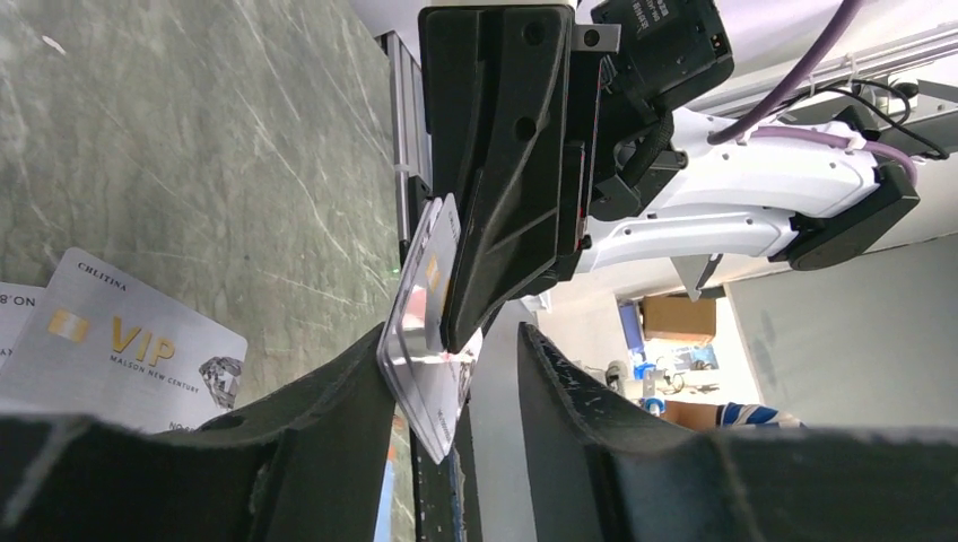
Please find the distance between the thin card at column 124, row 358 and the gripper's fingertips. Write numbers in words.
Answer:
Thirteen centimetres.
